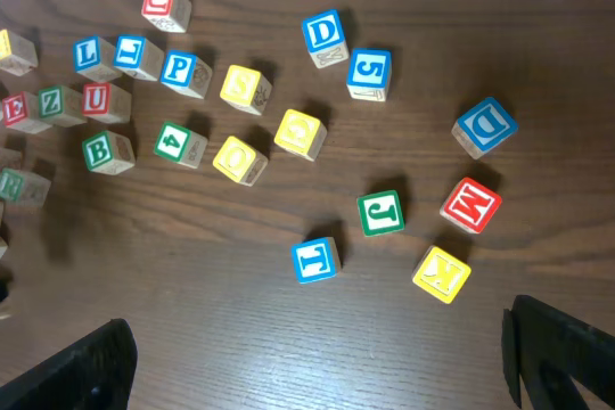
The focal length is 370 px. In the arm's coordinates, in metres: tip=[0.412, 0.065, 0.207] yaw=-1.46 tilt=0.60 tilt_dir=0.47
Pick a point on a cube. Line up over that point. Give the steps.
Cube: pixel (239, 161)
Where the gripper would land: (369, 279)
Error right in the image ≈ -0.102 m
Error up in the image ≈ 0.096 m
Image right, in the arm's axes = (cos(yaw), sin(yaw)) = (cos(-1.46), sin(-1.46)) = (0.111, -0.994)
Image up, in the arm's axes = (-sin(yaw), cos(yaw)) = (0.994, 0.111)
Move = error right · image right + error up · image up = -0.102 · (0.111, -0.994) + 0.096 · (0.994, 0.111) = (0.084, 0.112) m
New position = tip + move = (0.412, 0.065) + (0.084, 0.112) = (0.496, 0.177) m
Length of the move = √(0.084² + 0.112²) = 0.140 m
Already lined up (within 0.02 m)? 0.140 ≥ 0.02, so no
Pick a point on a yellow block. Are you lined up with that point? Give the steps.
Yellow block: pixel (442, 273)
Where the gripper would land: (369, 279)
Error right in the image ≈ 0.053 m
Error up in the image ≈ 0.008 m
Image right, in the arm's axes = (cos(yaw), sin(yaw)) = (cos(-1.46), sin(-1.46)) = (0.111, -0.994)
Image up, in the arm's axes = (-sin(yaw), cos(yaw)) = (0.994, 0.111)
Move = error right · image right + error up · image up = 0.053 · (0.111, -0.994) + 0.008 · (0.994, 0.111) = (0.014, -0.052) m
New position = tip + move = (0.412, 0.065) + (0.014, -0.052) = (0.426, 0.013) m
Length of the move = √(0.014² + (-0.052)²) = 0.054 m
Lined up (within 0.02 m)? 0.054 ≥ 0.02, so no
